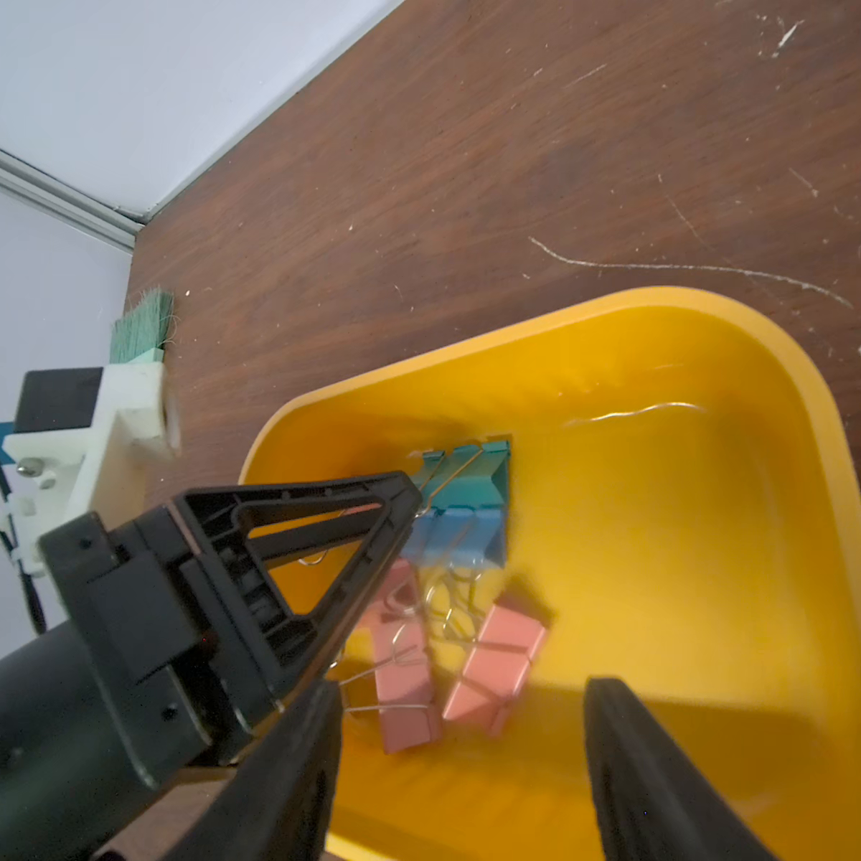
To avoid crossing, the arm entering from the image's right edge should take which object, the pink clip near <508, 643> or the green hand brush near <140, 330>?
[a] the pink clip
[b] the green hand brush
[a]
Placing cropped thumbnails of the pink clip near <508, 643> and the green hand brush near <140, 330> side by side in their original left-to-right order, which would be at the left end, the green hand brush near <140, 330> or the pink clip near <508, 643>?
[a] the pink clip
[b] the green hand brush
[b]
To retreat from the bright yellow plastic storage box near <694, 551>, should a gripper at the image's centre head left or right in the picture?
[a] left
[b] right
[a]
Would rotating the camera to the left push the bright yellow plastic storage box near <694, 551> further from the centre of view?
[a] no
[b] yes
[b]
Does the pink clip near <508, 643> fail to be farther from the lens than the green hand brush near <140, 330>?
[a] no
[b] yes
[b]
